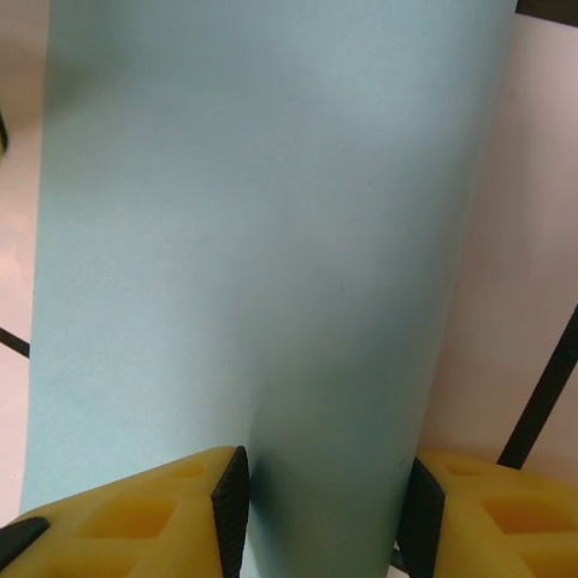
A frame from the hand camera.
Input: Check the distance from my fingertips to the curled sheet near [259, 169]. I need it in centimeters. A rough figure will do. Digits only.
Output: 6
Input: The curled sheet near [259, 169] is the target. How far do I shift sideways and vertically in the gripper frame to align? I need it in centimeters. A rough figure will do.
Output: 1 left / 5 up
